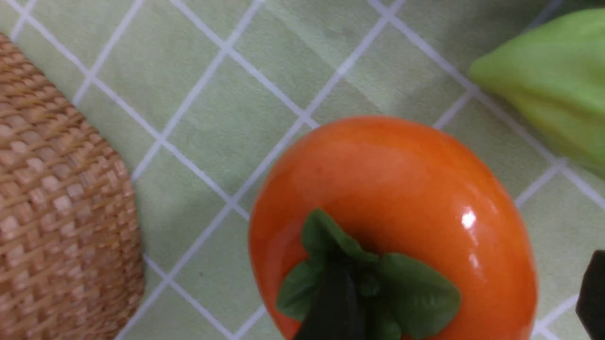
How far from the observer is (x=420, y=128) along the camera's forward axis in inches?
4.38

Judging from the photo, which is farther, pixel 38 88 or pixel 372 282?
pixel 38 88

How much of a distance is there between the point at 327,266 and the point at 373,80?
0.083 metres

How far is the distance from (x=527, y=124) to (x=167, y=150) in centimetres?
13.8

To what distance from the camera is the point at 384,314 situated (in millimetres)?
88

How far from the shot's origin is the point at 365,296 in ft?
0.306

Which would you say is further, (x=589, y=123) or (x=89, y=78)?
(x=89, y=78)

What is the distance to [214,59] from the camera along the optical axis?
0.556ft

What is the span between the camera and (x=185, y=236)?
0.182 meters

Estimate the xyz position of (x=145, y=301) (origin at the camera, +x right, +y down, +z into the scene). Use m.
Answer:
(-0.071, 0.056, 0.190)

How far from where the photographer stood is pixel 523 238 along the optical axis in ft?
0.345

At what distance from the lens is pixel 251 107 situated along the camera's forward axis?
16.9 centimetres

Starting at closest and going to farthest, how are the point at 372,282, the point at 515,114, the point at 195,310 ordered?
the point at 372,282 < the point at 515,114 < the point at 195,310

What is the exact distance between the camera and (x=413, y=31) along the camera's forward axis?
15.3cm

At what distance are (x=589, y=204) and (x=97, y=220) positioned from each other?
0.176m

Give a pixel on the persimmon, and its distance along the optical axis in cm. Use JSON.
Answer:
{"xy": [392, 189], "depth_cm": 10.2}

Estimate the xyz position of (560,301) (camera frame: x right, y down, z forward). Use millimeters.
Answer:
(66, 33, 111)

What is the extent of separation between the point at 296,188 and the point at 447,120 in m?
0.071
